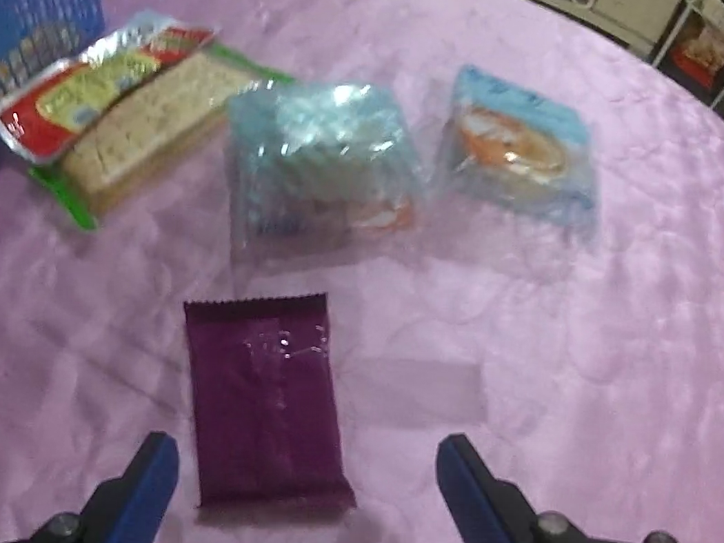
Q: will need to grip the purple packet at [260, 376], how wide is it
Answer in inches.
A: Probably around 2 inches.
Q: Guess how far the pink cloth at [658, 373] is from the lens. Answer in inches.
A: It's 6 inches away.
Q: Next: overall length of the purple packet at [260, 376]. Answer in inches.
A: Looks like 3 inches.
